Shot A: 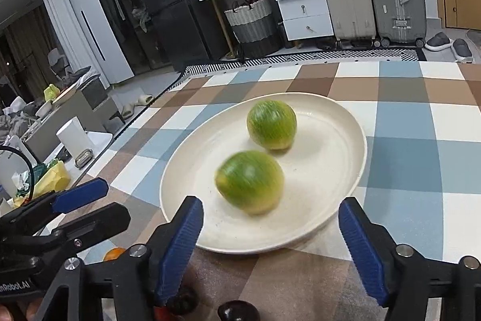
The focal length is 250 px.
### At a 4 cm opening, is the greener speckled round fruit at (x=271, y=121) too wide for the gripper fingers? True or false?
true

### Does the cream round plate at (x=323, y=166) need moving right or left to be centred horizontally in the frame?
left

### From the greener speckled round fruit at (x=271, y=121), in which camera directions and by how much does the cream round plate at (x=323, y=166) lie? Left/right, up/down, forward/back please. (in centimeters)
right 5.0; down 4.4; back 1.0

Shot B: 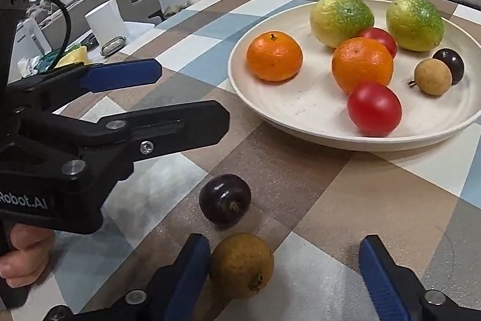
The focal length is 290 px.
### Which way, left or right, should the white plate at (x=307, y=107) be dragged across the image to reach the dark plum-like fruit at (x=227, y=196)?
left

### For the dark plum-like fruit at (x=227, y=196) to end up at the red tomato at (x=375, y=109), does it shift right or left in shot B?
right

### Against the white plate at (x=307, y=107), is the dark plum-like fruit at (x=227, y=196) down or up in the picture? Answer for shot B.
down

